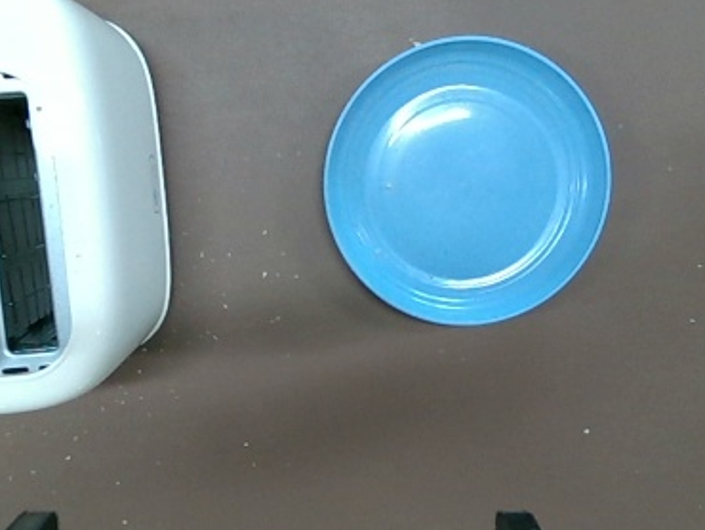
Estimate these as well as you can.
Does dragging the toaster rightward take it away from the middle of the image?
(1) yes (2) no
2
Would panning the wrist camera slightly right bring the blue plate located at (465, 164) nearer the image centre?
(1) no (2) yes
2
